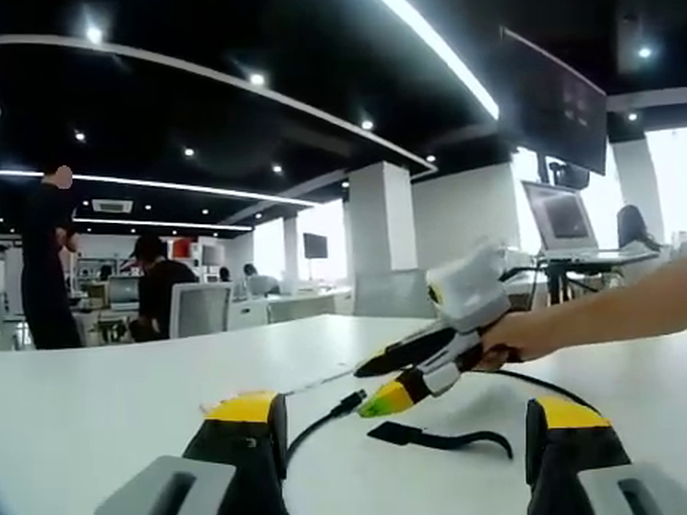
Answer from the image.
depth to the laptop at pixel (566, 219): 0.77 meters.
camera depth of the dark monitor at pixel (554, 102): 0.69 meters.
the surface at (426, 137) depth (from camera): 3.90 meters.
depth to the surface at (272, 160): 4.45 meters.
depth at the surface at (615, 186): 3.14 meters.
